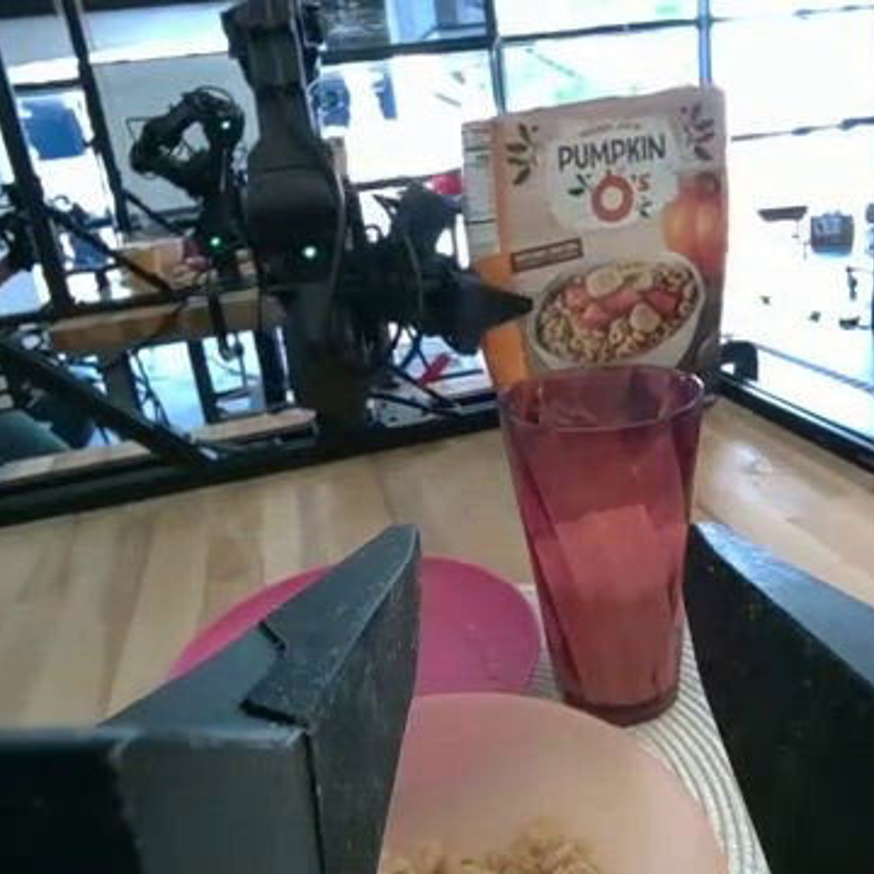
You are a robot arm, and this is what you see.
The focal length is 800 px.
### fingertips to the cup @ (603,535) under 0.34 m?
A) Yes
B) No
A)

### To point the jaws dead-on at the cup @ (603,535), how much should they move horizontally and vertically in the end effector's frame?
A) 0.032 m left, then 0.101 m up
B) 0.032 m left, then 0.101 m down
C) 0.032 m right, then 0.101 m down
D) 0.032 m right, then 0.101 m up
C)

